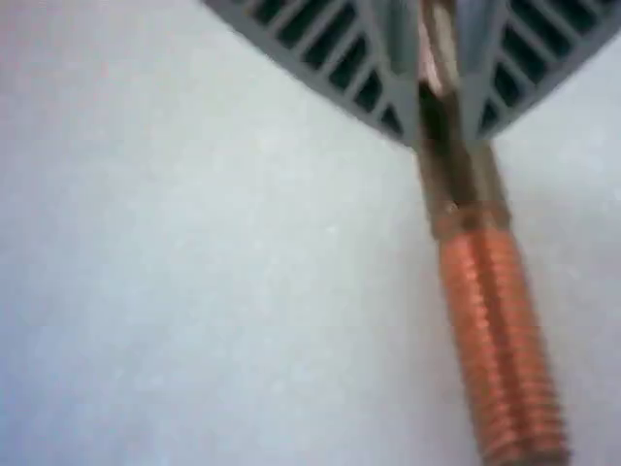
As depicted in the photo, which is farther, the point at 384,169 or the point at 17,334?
the point at 17,334

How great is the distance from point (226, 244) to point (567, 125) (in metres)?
0.098

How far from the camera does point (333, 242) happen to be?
0.445 ft

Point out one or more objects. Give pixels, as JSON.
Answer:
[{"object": "bolt", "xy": [484, 320]}]

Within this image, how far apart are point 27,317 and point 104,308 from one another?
0.097ft

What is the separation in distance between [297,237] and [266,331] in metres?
0.046

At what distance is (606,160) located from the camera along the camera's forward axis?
11.7 centimetres

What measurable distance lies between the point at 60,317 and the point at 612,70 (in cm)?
18.1

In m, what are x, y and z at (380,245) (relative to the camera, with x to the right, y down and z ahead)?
(0.025, 0.005, 0.136)

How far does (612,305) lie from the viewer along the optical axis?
15.0 centimetres

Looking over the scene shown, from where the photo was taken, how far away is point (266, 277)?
5.70 inches

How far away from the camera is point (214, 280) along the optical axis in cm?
14.6

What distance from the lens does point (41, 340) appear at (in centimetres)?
16.6

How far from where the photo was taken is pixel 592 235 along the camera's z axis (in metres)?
0.132

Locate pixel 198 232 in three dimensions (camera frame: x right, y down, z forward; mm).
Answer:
(-31, 2, 134)

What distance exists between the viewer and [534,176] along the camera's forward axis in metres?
0.120
